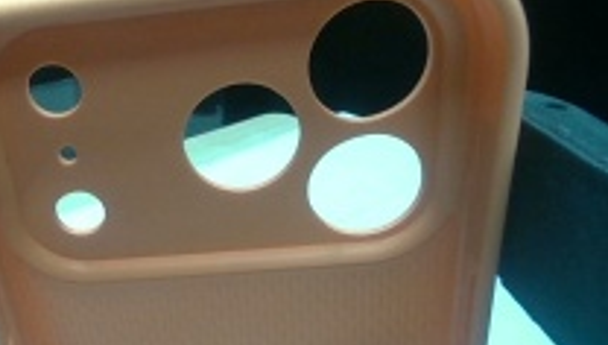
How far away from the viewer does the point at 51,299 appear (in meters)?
0.092

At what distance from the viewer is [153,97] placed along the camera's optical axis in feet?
0.279

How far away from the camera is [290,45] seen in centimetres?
8.6

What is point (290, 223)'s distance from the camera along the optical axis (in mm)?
96

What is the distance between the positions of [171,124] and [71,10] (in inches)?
0.82

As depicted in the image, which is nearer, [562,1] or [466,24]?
[466,24]

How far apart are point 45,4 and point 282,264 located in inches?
1.96

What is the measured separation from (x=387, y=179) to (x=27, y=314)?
0.512 m

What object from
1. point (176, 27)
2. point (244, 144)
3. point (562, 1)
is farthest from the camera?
point (562, 1)

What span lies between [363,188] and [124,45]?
49.6 centimetres

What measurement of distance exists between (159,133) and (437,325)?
52 millimetres

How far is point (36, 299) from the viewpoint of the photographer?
0.300 ft

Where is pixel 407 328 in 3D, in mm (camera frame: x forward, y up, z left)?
(102, -24, -15)

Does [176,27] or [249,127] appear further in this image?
[249,127]

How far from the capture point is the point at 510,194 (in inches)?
3.82

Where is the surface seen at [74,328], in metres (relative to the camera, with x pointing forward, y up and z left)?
(0.094, -0.024, 0.036)

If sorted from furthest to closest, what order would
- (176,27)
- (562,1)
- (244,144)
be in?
(562,1), (244,144), (176,27)

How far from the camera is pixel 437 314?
10.2 cm

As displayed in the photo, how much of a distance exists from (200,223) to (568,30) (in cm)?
124.5

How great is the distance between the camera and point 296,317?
0.099m

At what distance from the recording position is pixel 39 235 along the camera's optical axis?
0.090 meters

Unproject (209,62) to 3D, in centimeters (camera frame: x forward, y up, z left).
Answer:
(8.4, 1.5, 1.3)

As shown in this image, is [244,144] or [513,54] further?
[244,144]
